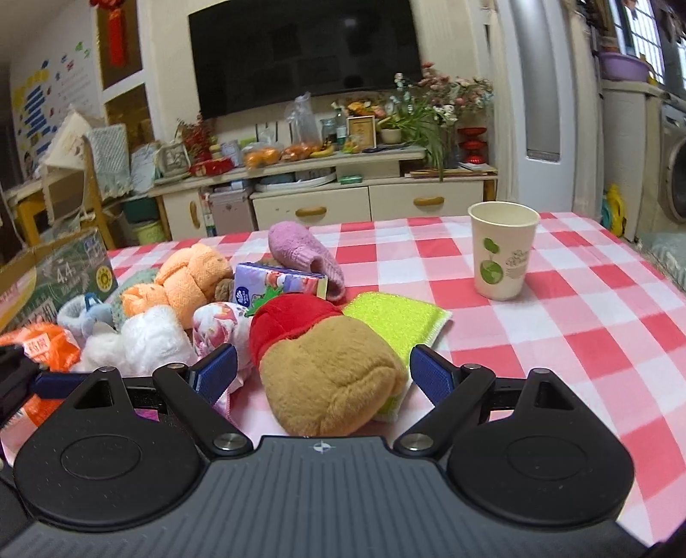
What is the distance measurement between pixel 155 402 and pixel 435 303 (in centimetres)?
24.8

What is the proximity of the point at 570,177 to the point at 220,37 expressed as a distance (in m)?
1.866

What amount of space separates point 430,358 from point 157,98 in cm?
210.4

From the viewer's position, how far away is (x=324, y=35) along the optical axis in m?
1.275

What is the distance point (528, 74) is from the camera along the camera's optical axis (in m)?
0.944

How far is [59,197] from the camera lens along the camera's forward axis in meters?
1.274

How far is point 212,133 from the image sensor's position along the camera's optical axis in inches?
63.89

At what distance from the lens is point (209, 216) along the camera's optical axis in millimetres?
1554

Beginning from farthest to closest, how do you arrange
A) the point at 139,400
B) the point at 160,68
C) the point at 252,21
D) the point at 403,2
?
the point at 160,68 → the point at 252,21 → the point at 403,2 → the point at 139,400

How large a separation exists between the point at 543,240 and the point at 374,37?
143.0cm

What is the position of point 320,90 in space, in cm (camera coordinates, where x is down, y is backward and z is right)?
(-90.7, -142.1, -2.3)

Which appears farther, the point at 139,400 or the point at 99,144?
the point at 99,144

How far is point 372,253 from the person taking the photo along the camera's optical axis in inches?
15.29

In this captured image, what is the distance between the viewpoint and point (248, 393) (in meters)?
0.210

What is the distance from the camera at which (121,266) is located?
1.603 feet

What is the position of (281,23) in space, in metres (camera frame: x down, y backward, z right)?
(-1.273, -1.260, -0.226)

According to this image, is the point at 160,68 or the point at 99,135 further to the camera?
the point at 160,68

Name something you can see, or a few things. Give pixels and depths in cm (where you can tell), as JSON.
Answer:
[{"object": "paper cup", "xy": [501, 253], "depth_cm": 24.6}, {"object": "yellow-green sponge", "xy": [398, 316], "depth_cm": 24.4}, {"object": "cardboard box", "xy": [64, 270], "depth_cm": 28.9}, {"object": "brown plush toy", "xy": [330, 377]}]
